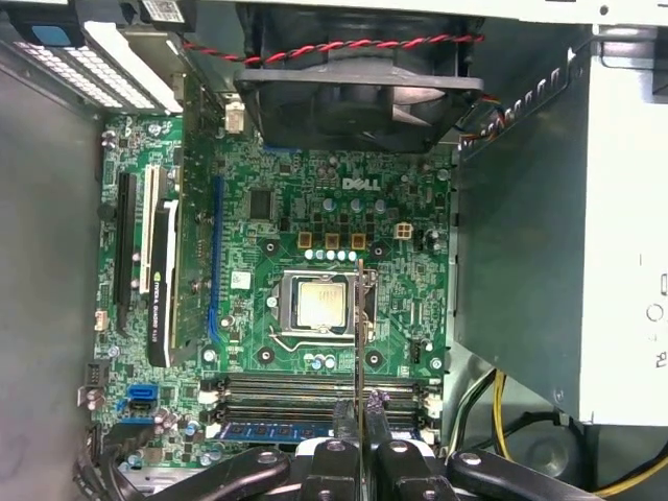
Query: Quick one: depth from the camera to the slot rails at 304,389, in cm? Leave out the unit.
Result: 28.3
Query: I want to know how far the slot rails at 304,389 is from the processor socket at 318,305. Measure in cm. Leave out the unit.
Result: 5.9
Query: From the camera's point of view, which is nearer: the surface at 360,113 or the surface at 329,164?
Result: surface at 360,113
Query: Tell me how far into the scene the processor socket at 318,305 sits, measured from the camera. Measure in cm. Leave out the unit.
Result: 28.1
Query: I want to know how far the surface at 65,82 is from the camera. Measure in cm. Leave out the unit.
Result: 23.5
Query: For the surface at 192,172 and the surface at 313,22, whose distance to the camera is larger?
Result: surface at 192,172
